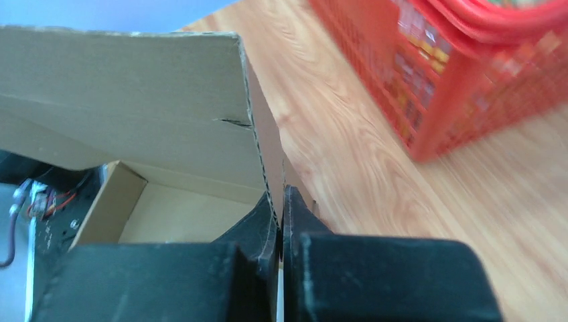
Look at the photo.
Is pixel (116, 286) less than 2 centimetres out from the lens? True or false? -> False.
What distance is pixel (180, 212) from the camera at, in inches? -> About 15.5 inches from the camera.
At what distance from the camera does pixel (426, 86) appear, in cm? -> Pixel (426, 86) sits about 23.5 centimetres away.
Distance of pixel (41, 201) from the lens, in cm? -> That's 44.4 centimetres.
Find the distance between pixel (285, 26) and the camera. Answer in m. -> Maybe 0.521 metres.
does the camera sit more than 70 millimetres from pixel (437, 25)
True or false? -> True.
